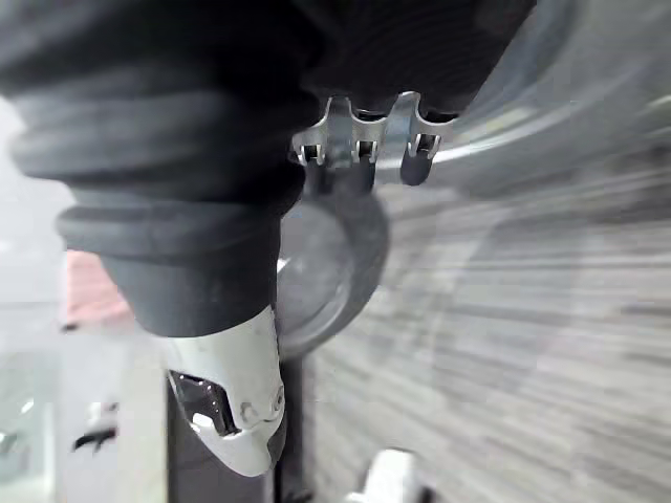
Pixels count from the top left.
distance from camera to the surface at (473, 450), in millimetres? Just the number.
706
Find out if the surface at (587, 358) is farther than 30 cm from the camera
yes
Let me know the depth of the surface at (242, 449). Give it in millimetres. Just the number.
78
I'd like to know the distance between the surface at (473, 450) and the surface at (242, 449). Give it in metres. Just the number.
0.808
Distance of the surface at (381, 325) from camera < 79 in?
yes
